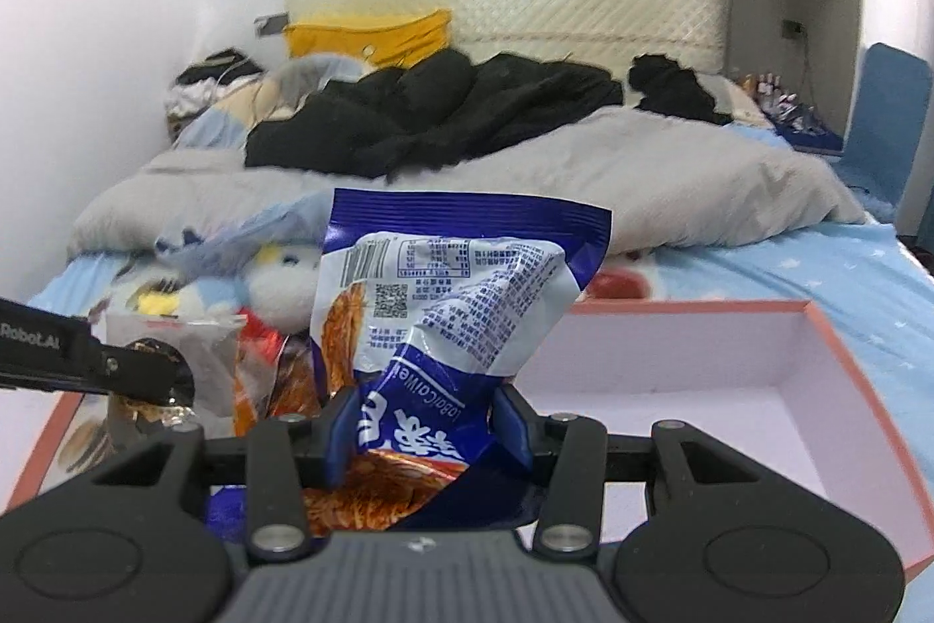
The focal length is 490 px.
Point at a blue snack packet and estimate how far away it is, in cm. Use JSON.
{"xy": [440, 291], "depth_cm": 15.3}
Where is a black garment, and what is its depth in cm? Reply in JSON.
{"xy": [440, 112], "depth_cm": 89.9}
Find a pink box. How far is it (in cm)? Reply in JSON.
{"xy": [767, 378], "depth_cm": 44.4}
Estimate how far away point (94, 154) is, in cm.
134.6
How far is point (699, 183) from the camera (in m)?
0.647
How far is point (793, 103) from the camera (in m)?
1.544
